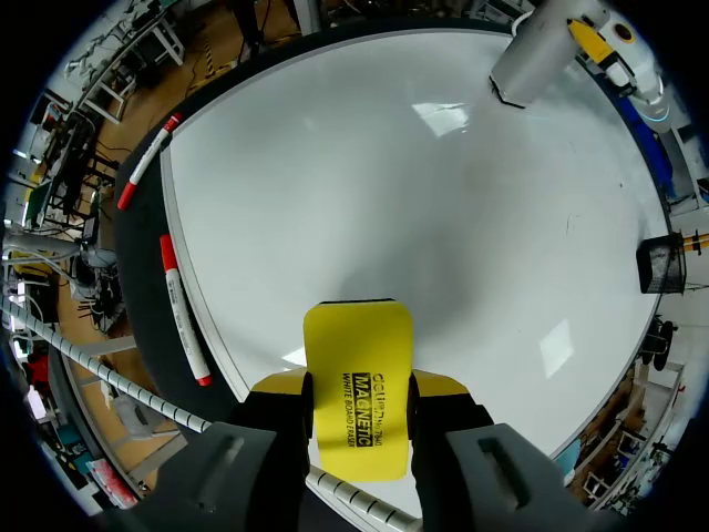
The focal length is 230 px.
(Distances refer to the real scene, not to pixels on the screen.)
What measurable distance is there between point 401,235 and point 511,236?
0.095 metres

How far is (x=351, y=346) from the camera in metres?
0.093

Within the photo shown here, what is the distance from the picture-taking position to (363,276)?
16.3 centimetres

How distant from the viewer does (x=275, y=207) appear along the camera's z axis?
0.549 ft

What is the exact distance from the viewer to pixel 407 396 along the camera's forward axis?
0.089m

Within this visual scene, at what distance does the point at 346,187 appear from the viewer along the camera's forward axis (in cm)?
16.7

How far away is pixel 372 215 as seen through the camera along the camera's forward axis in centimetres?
16.5

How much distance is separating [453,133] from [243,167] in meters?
0.187

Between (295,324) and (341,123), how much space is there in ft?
0.550

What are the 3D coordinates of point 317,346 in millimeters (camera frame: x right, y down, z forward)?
(-18, 31, 93)

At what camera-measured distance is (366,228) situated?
16.5cm

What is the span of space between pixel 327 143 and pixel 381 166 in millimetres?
50

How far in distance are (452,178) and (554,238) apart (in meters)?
0.117

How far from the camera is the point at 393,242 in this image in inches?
6.45

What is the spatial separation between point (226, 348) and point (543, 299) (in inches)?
10.75

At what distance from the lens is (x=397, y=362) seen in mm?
92

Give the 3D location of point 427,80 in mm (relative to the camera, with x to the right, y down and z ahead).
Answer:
(69, -197, 173)

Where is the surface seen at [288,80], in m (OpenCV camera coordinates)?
(-0.076, -0.202, 0.177)
